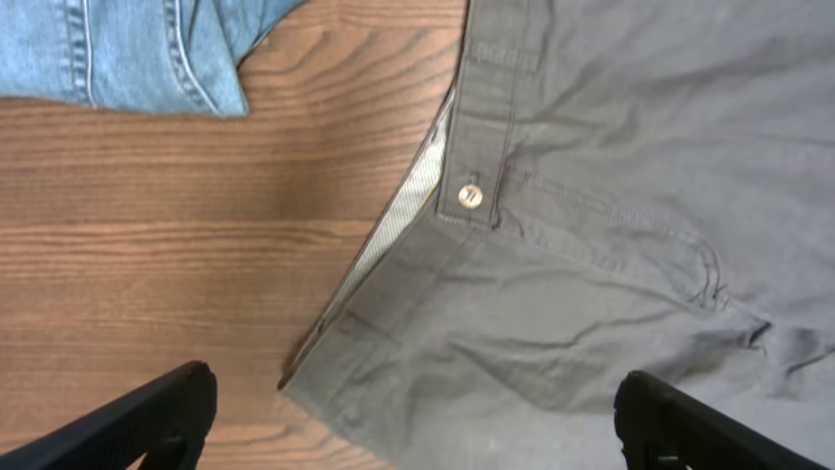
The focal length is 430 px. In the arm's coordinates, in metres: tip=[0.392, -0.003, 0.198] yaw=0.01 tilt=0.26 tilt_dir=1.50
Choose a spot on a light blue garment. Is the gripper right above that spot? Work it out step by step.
Light blue garment: pixel (123, 54)
Spot straight below the gripper: (411, 227)
Gap right in the image: about -0.163 m
Gap up in the image: about 0.105 m
Image right, in the arm's axes = (cos(yaw), sin(yaw)) = (cos(0.01), sin(0.01)) = (1.000, 0.010)
Image up, in the arm's axes = (-sin(yaw), cos(yaw)) = (-0.010, 1.000)
Move = gap right * image right + gap up * image up = -0.163 * (1.000, 0.010) + 0.105 * (-0.010, 1.000) = (-0.164, 0.103) m
New position = tip + move = (0.392, -0.003) + (-0.164, 0.103) = (0.228, 0.100) m
Distance to move = sqrt((-0.164)^2 + 0.103^2) = 0.194 m
Lined up (within 0.02 m)? 0.194 >= 0.02, so no
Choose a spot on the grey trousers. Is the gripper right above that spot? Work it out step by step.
Grey trousers: pixel (613, 248)
Spot straight below the gripper: (411, 227)
Gap right in the image: about 0.145 m
Gap up in the image: about -0.015 m
Image right, in the arm's axes = (cos(yaw), sin(yaw)) = (cos(0.01), sin(0.01)) = (1.000, 0.010)
Image up, in the arm's axes = (-sin(yaw), cos(yaw)) = (-0.010, 1.000)
Move = gap right * image right + gap up * image up = 0.145 * (1.000, 0.010) + (-0.015) * (-0.010, 1.000) = (0.145, -0.014) m
New position = tip + move = (0.392, -0.003) + (0.145, -0.014) = (0.537, -0.017) m
Distance to move = sqrt(0.145^2 + (-0.014)^2) = 0.146 m
Lined up (within 0.02 m)? 0.146 >= 0.02, so no
